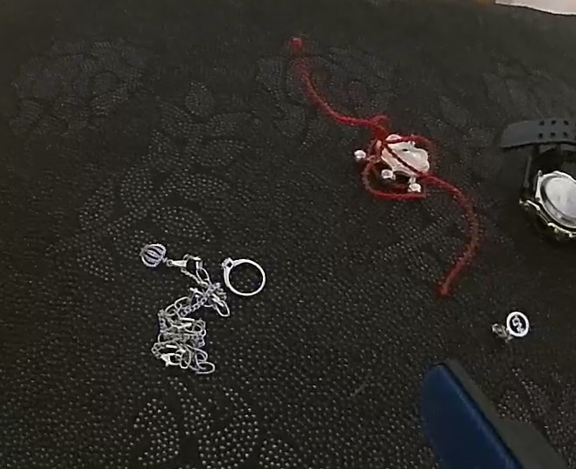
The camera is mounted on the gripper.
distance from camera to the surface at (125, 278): 248 millimetres.
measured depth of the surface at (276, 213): 280 millimetres.
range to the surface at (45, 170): 278 millimetres.
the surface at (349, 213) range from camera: 286 millimetres.
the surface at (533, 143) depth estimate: 265 millimetres.
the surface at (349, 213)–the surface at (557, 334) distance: 132 millimetres.
